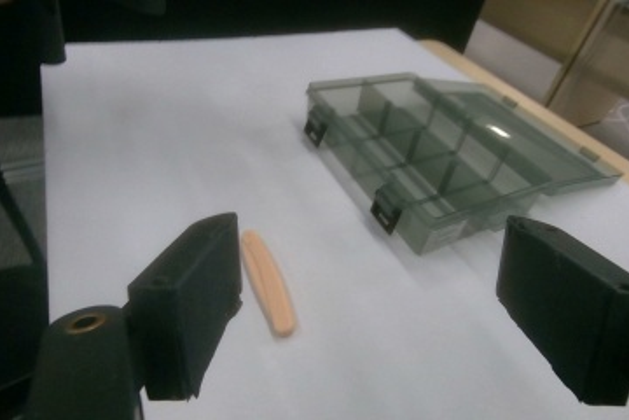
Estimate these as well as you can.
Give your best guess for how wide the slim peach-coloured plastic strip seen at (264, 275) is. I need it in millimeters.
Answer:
18 mm
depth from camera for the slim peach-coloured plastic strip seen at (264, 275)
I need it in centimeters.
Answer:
24.1 cm
